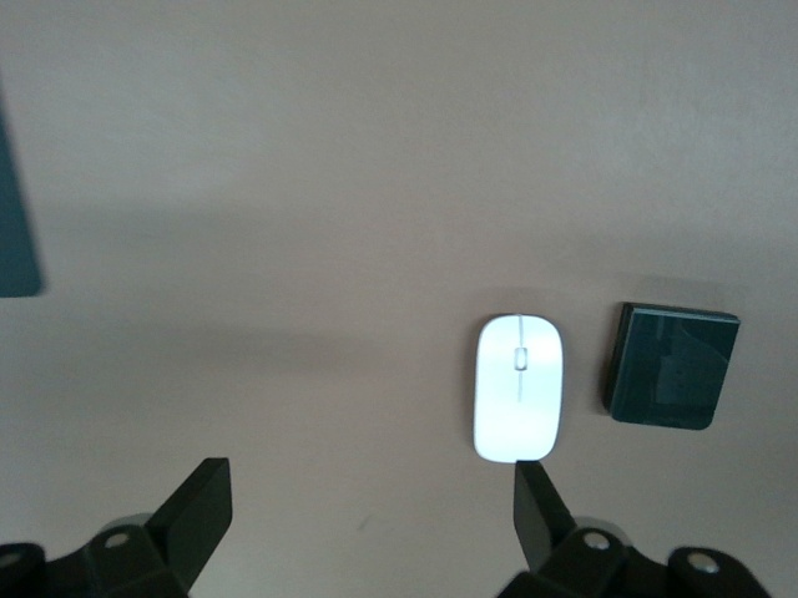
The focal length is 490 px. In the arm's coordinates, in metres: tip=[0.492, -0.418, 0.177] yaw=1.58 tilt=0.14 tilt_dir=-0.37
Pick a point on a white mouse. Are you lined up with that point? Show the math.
White mouse: pixel (519, 351)
Spot straight below the gripper: (402, 335)
Gap right in the picture ≈ 0.078 m
Gap up in the picture ≈ -0.005 m
Picture right, in the arm's axes = (cos(yaw), sin(yaw)) = (cos(1.58), sin(1.58)) = (-0.009, 1.000)
Picture up, in the arm's axes = (-sin(yaw), cos(yaw)) = (-1.000, -0.009)
Move = gap right · picture right + gap up · picture up = 0.078 · (-0.009, 1.000) + (-0.005) · (-1.000, -0.009) = (0.004, 0.078) m
New position = tip + move = (0.492, -0.418) + (0.004, 0.078) = (0.496, -0.340) m
Distance to move = √(0.004² + 0.078²) = 0.078 m
Lined up (within 0.02 m)? 0.078 ≥ 0.02, so no
